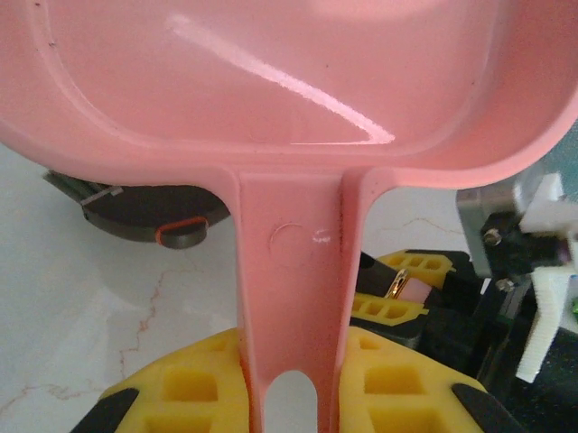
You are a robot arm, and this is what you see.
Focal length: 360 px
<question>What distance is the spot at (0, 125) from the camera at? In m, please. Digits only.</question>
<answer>0.06</answer>
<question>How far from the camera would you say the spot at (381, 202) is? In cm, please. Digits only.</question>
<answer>38</answer>
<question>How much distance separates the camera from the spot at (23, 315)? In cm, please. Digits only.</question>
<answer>22</answer>
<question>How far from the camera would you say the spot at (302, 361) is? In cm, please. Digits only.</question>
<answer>8</answer>
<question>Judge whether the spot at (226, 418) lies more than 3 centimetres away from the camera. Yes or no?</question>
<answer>Yes.</answer>
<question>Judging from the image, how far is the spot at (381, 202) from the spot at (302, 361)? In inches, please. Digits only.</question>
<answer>13</answer>
